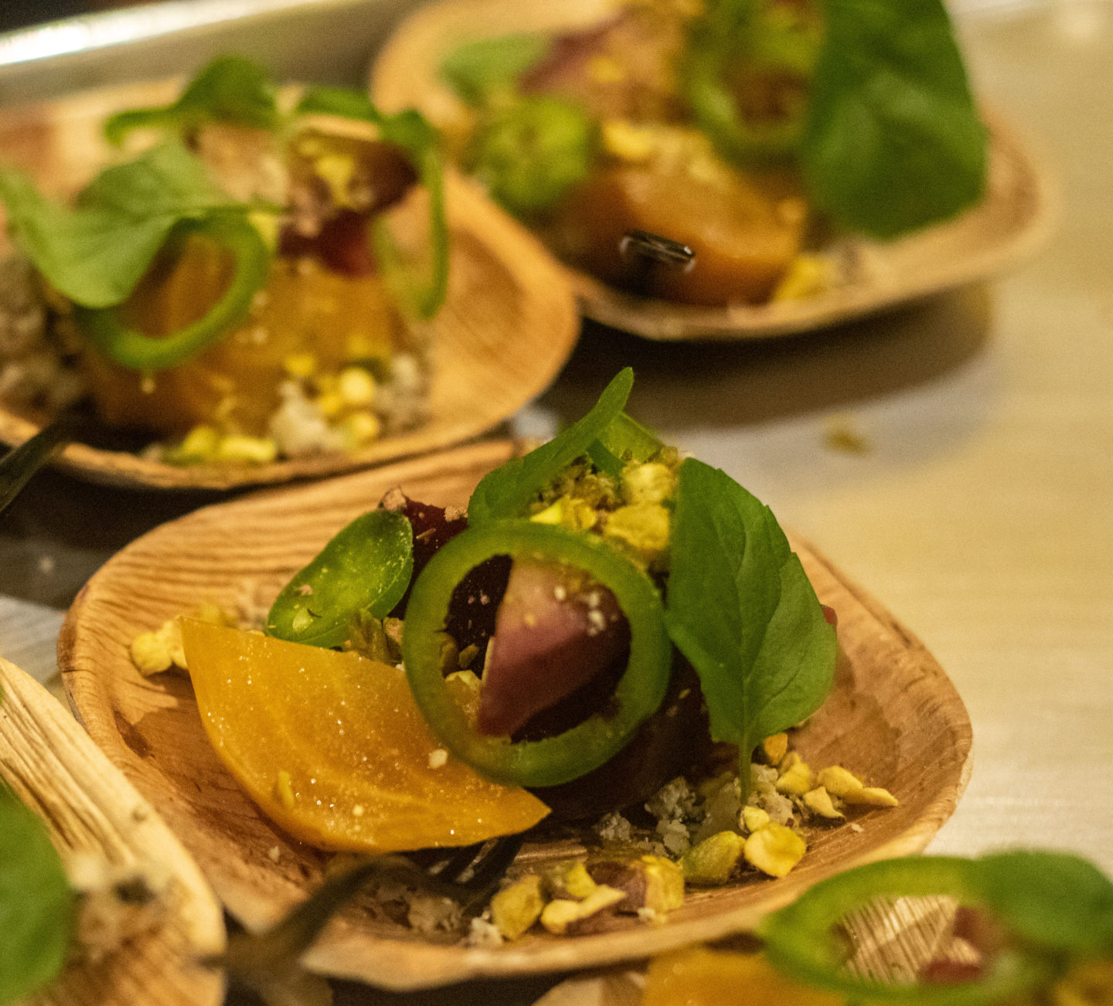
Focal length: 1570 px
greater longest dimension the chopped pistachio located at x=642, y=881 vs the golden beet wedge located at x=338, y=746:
golden beet wedge
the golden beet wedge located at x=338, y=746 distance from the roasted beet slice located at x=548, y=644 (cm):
3.1
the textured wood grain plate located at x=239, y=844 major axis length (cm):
11.6
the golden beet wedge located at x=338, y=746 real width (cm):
2.4
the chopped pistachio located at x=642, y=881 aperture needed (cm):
0.7
